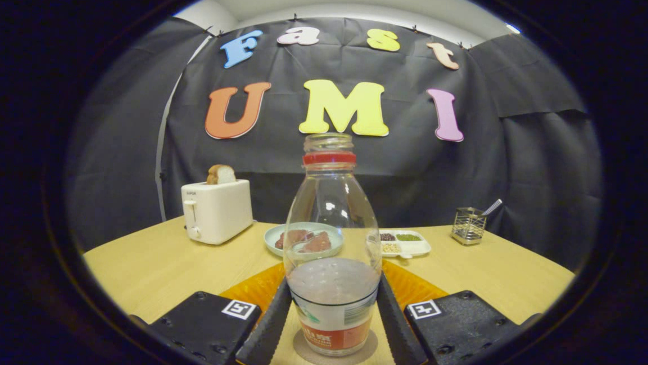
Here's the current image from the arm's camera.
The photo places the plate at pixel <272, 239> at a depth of 45cm.
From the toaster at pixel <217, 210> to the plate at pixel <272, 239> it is 17cm.
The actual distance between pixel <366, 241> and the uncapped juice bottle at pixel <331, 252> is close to 2cm.
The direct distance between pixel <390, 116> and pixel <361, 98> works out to 15cm.
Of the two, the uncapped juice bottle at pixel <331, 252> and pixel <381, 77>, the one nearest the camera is the uncapped juice bottle at pixel <331, 252>.
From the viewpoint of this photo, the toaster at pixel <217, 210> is 38cm away.
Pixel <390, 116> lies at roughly 66cm from the camera.
